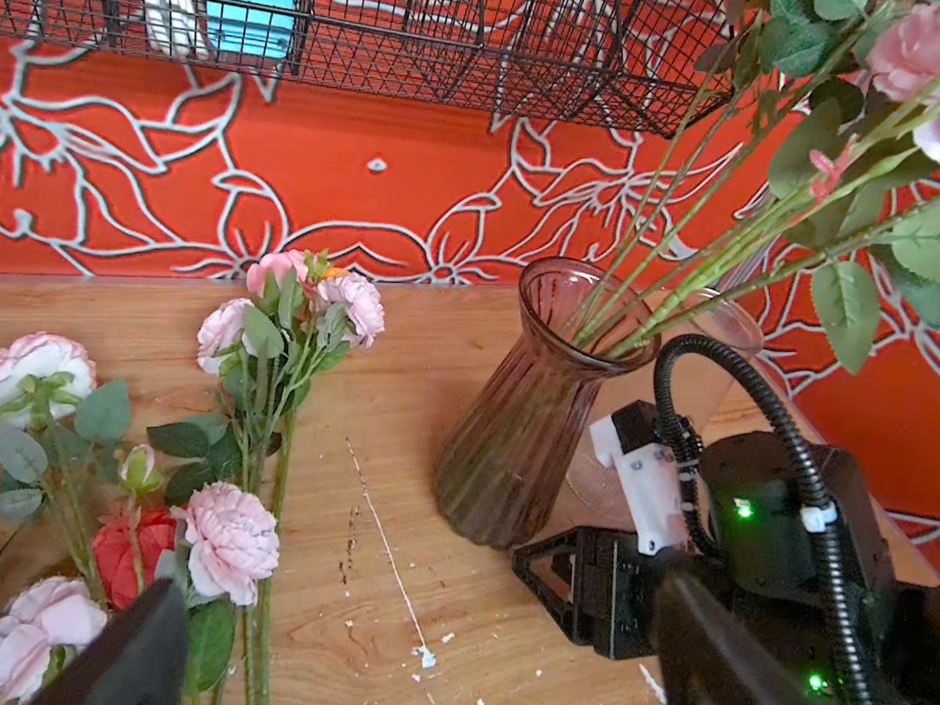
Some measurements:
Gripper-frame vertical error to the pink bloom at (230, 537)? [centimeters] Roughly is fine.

down 20 cm

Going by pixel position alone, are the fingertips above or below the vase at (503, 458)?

below

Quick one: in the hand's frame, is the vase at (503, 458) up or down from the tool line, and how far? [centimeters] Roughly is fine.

down 21 cm

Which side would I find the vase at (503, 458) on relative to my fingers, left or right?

right

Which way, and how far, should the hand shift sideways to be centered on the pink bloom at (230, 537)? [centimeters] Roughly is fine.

left 11 cm

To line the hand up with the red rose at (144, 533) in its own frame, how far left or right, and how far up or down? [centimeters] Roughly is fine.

left 17 cm / down 21 cm

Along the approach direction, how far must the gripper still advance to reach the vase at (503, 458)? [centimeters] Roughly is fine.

26 cm

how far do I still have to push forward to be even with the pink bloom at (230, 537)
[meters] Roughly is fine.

0.18 m

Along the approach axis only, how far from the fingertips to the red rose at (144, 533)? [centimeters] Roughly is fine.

19 cm

